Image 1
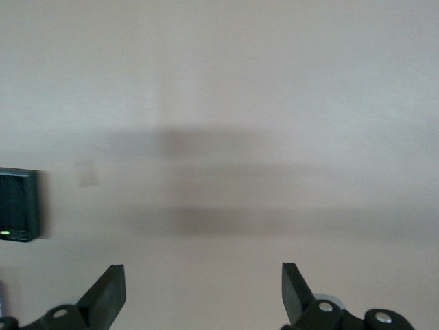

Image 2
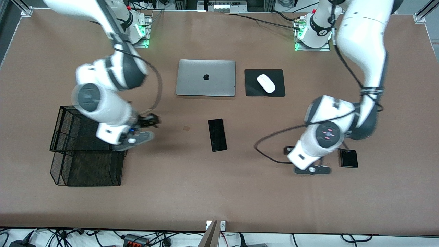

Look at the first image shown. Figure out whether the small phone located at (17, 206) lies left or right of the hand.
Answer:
Left
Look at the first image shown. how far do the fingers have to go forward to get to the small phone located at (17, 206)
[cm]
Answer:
14 cm
